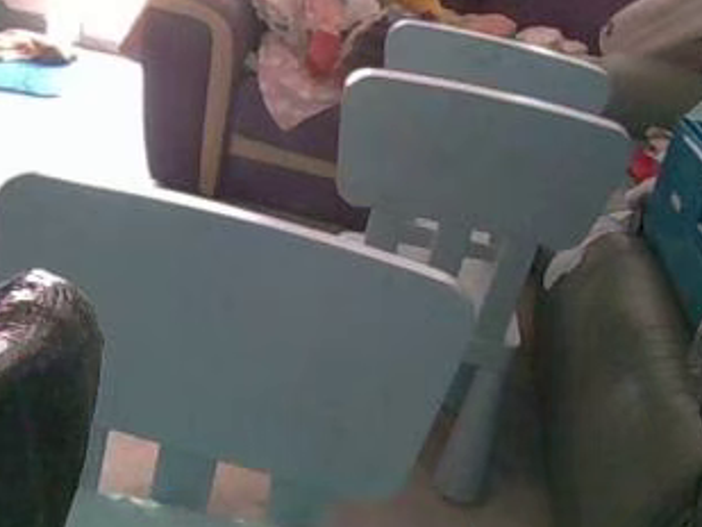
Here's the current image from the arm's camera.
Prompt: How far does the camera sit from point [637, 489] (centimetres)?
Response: 95.8

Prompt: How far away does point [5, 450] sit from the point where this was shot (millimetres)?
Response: 71

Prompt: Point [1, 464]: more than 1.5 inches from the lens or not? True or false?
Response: true

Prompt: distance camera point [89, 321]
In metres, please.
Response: 0.097

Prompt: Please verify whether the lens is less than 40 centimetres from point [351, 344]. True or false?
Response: false

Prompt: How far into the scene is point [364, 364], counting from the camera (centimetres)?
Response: 71.1

